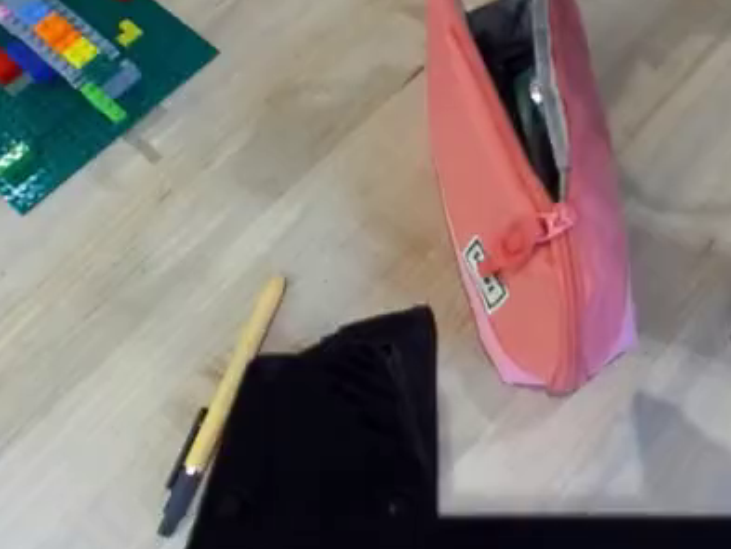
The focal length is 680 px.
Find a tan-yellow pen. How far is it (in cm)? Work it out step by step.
Position in the image: (188, 475)
Endpoints: (161, 532), (278, 277)
Apparent size = √((278 - 161)² + (532 - 277)²) = 281 px
True size ≈ 14.3 cm
Depth = focal length · true size / apparent size = 680 · 14.3 / 281 = 34.6 cm
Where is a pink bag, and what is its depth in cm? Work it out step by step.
Position in the image: (519, 127)
Endpoints: (441, 193), (611, 163)
Apparent size = √((611 - 441)² + (193 - 163)²) = 173 px
True size ≈ 8.8 cm
Depth = focal length · true size / apparent size = 680 · 8.8 / 173 = 34.6 cm
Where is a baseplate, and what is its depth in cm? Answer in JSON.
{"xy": [43, 120], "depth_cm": 43.0}
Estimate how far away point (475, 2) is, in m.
0.462
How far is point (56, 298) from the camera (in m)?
0.389
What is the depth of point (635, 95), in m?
0.430
